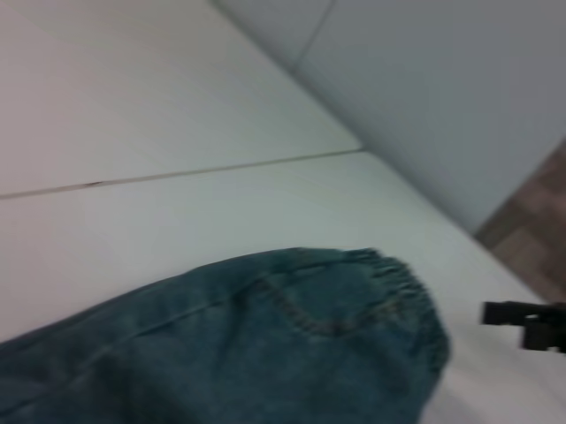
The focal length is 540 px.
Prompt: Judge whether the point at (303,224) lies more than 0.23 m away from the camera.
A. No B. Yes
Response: B.

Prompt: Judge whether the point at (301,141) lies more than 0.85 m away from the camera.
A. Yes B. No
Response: B.

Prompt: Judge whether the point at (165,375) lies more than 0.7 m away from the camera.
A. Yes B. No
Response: B.

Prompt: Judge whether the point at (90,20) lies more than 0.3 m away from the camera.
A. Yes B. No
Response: A.

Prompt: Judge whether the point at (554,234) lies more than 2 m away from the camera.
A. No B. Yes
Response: B.

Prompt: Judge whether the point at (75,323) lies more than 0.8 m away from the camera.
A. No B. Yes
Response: A.

